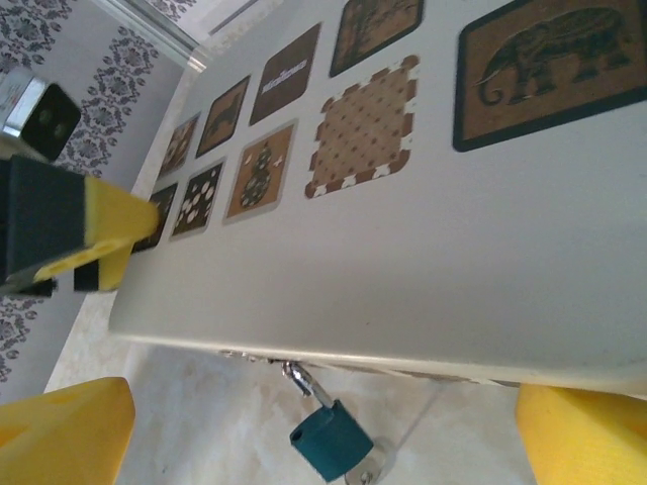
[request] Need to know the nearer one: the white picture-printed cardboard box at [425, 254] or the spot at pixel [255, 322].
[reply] The white picture-printed cardboard box at [425, 254]
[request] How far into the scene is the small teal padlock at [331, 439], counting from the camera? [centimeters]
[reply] 14.6 centimeters
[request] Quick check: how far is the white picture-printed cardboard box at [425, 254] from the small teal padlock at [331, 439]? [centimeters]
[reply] 9.4 centimeters
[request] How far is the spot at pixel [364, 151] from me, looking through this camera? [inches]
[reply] 4.4 inches
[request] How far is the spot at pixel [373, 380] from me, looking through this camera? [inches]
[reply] 7.3 inches
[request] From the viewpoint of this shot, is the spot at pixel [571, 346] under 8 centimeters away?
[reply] Yes
